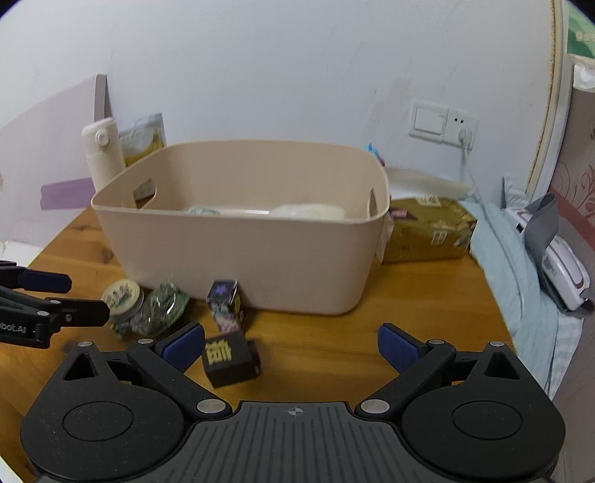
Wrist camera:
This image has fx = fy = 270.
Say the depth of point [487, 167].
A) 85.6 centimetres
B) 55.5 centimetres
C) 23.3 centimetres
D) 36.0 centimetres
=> B)
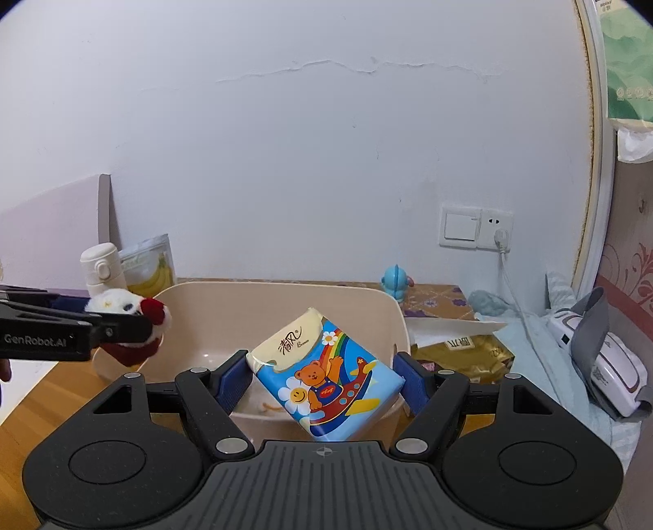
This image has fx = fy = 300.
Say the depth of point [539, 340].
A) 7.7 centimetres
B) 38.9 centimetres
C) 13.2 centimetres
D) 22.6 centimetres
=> B)
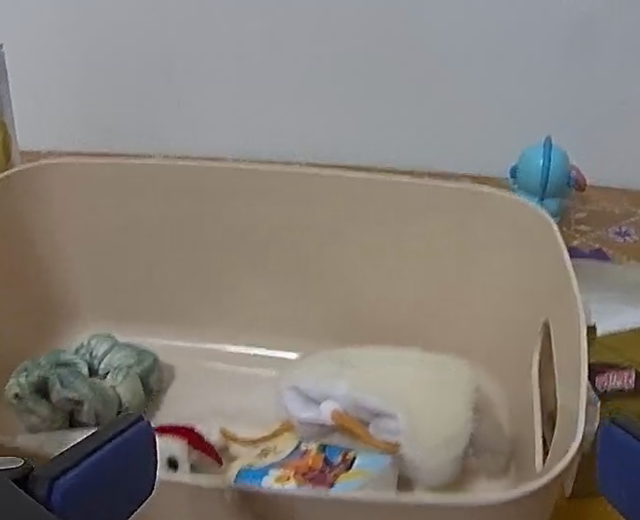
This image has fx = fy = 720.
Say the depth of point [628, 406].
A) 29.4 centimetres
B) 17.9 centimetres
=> A)
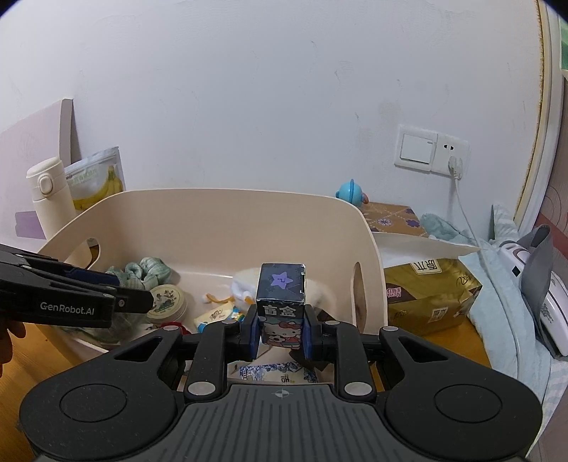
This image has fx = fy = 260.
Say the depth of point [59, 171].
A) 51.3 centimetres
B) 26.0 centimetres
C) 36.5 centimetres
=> B)
